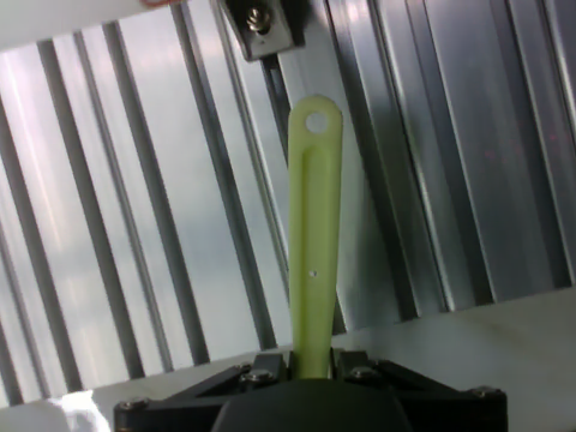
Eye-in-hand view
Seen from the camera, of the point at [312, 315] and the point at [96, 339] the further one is the point at [96, 339].
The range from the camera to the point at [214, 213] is 11.9 inches.
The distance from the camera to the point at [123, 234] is 12.3 inches.
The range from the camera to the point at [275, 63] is 11.4 inches.
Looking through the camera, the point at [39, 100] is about 12.3 inches away.
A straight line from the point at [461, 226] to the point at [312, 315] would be 5.1 inches long.
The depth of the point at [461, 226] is 10.9 inches.
